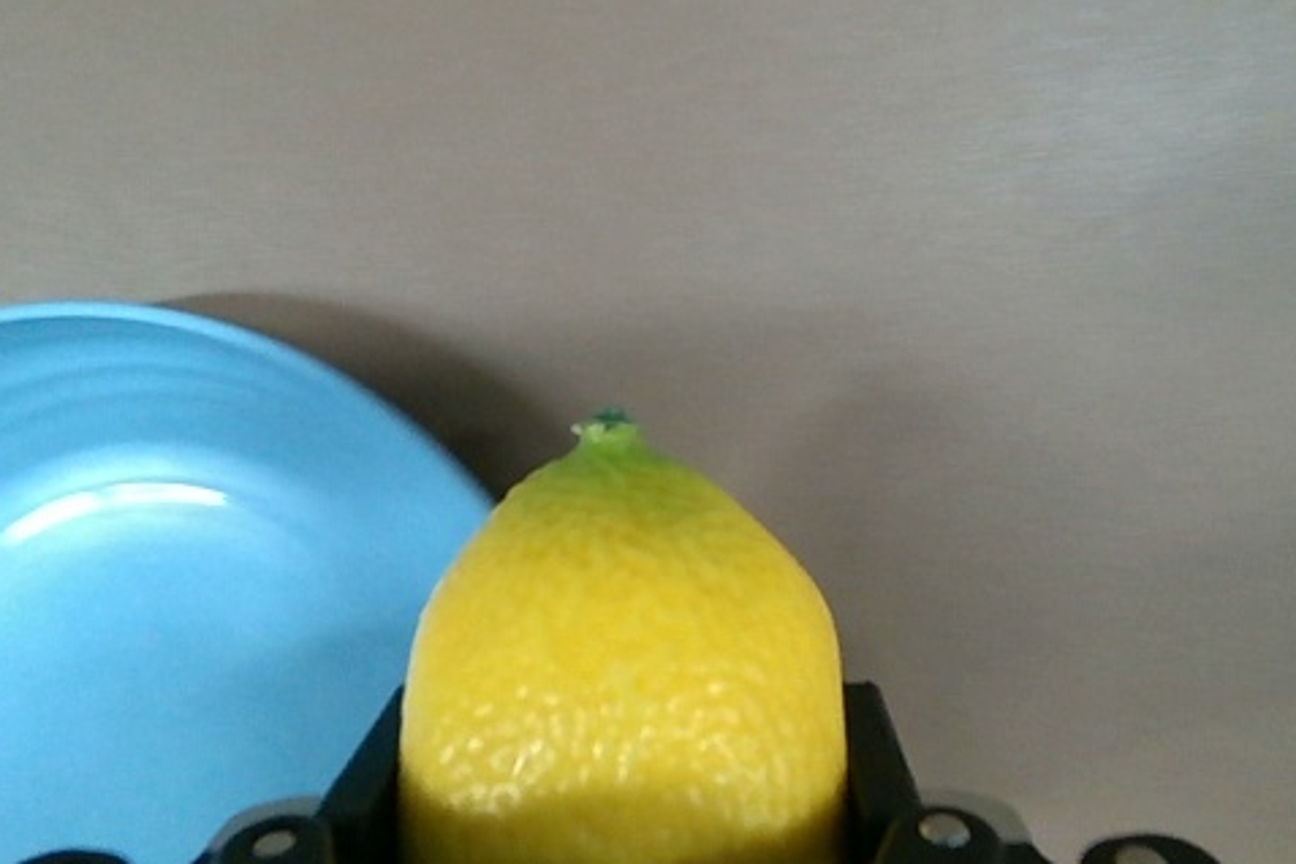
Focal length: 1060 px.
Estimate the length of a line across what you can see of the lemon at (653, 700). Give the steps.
Physical size: about 5.2 cm
Edge pixels: (406, 700), (840, 700)
Size in the image = 840 - 406 = 434 px
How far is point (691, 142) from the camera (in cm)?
20.8
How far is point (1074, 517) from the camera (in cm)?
20.7
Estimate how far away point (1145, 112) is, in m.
0.202
